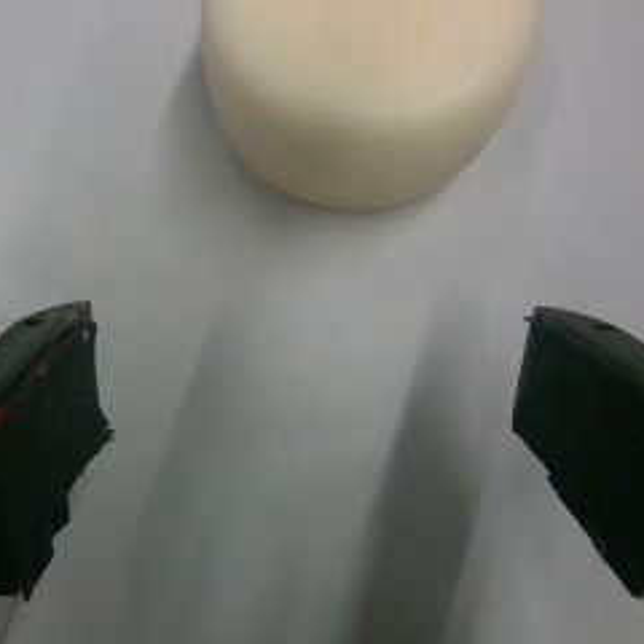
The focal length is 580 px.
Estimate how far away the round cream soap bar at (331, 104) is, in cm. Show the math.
Real span ~ 5.4 cm
Opposite edges: (216, 104), (508, 104)
Span in pixels = 508 - 216 = 292 px
Depth = focal length * real span / span in pixels = 580 * 5.4 / 292 = 10.7 cm
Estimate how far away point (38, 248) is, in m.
0.14
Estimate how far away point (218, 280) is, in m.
0.13
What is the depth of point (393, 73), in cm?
10.0
